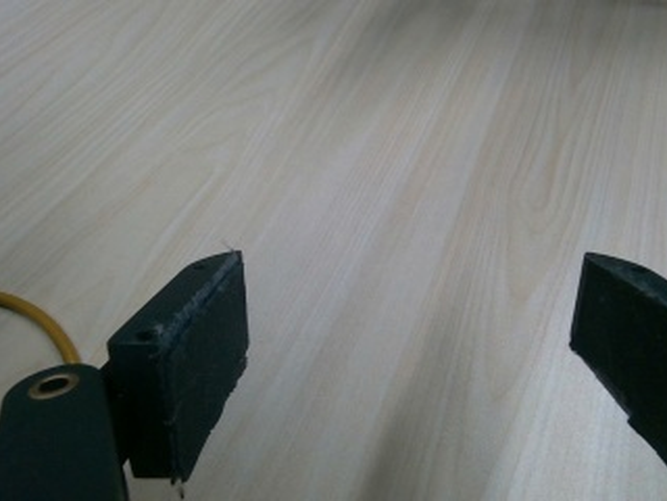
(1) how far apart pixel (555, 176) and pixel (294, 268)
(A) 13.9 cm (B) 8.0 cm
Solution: (A) 13.9 cm
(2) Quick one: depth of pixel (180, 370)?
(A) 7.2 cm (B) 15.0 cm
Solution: (A) 7.2 cm
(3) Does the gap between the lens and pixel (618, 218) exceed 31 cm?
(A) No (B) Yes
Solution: (A) No
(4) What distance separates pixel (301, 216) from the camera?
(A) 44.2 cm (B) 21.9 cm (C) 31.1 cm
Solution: (B) 21.9 cm
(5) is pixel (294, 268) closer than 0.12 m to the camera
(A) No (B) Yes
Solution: (A) No
